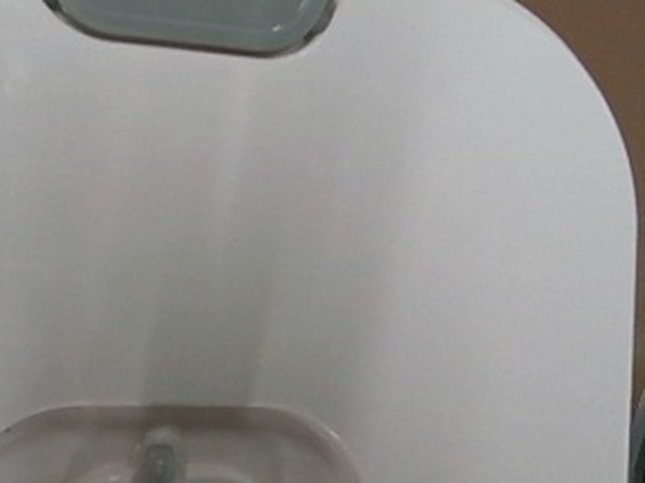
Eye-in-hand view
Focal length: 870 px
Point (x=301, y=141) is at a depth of 19.3 cm.
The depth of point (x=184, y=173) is 18.7 cm.
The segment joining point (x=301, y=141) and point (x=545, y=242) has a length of 5.9 cm.
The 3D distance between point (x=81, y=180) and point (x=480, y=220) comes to 8.8 cm.
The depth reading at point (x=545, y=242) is 20.3 cm.
